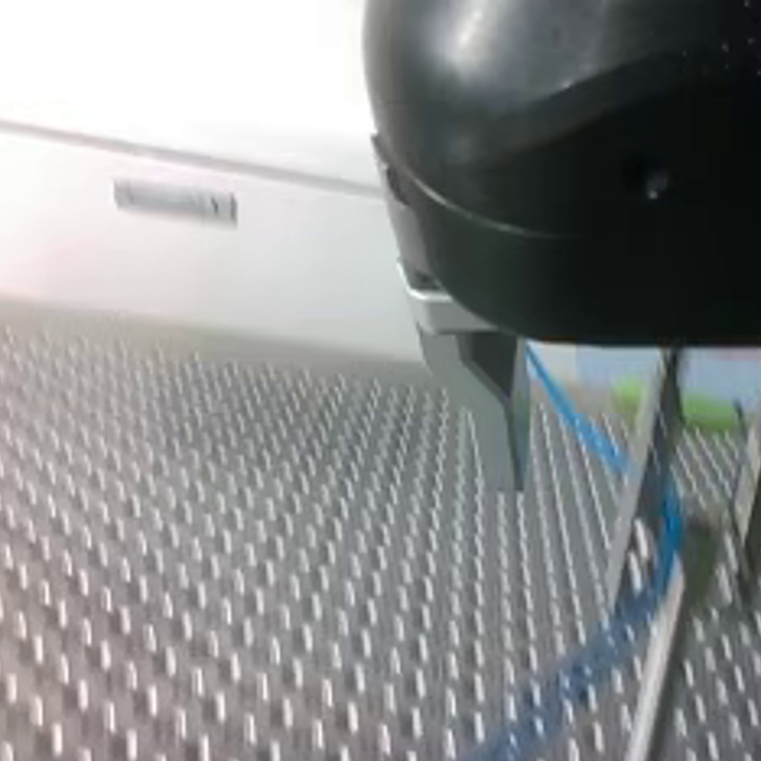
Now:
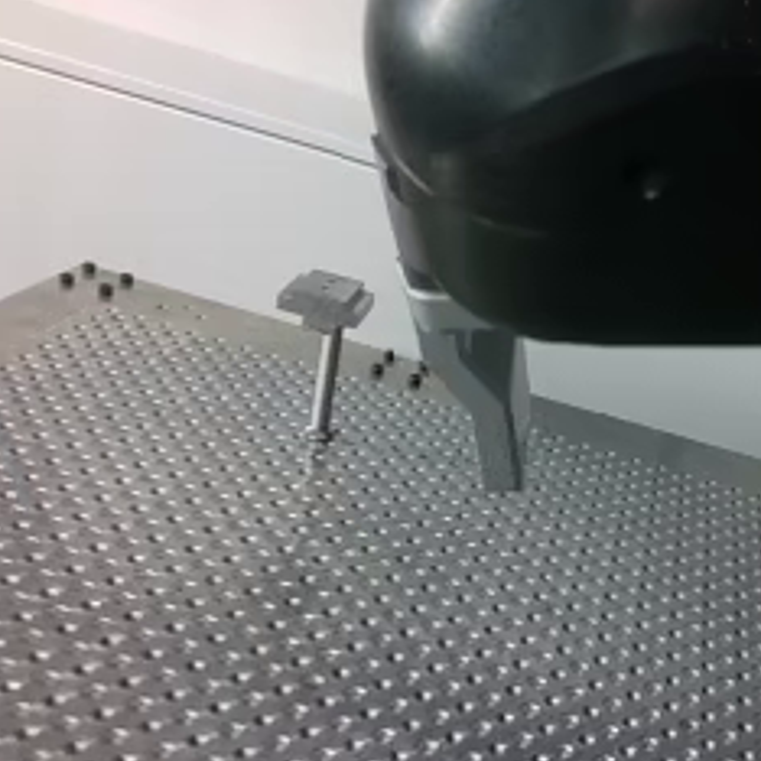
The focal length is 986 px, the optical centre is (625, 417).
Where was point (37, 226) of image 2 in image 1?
out of view
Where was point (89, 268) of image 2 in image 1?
out of view
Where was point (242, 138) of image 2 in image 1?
out of view
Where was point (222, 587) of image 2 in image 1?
out of view
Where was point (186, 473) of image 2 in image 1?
out of view
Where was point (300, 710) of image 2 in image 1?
out of view
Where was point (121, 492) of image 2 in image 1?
out of view
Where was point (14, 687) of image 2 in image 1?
out of view
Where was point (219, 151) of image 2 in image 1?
out of view
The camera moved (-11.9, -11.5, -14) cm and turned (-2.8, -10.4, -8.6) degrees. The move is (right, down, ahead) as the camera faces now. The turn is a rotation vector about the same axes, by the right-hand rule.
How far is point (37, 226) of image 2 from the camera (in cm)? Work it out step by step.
In image 1: out of view, so can't triangulate
Depth by eye ≈ 126.9 cm
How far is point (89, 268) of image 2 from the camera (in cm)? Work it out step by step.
In image 1: out of view, so can't triangulate
Depth by eye ≈ 78.6 cm
